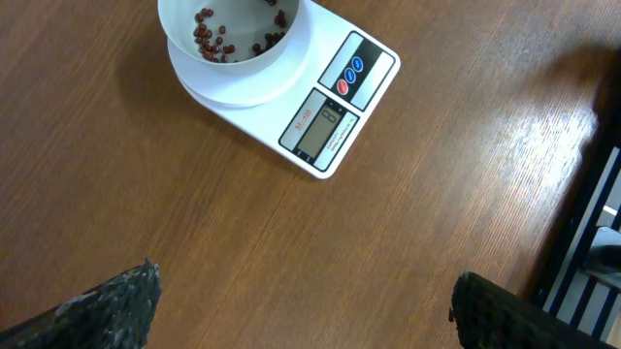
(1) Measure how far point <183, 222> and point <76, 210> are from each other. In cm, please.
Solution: 11.6
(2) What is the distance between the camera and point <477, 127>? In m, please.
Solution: 0.329
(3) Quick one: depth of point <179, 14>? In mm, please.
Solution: 282
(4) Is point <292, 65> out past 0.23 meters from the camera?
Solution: yes
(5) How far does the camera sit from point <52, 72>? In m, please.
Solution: 0.348
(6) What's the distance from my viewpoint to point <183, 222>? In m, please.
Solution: 0.321
